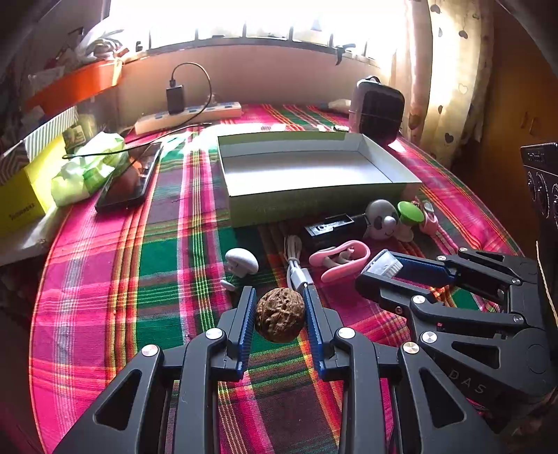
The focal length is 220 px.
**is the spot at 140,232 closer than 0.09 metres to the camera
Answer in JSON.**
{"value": false}

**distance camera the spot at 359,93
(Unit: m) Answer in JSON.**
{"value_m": 0.322}

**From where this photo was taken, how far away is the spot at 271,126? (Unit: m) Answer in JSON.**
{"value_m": 0.390}

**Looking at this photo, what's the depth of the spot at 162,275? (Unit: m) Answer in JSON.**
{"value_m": 0.155}

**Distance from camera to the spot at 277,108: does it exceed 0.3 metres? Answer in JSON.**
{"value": true}

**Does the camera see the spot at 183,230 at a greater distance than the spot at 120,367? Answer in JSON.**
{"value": true}

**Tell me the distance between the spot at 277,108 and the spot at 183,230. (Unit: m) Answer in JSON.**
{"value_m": 0.493}

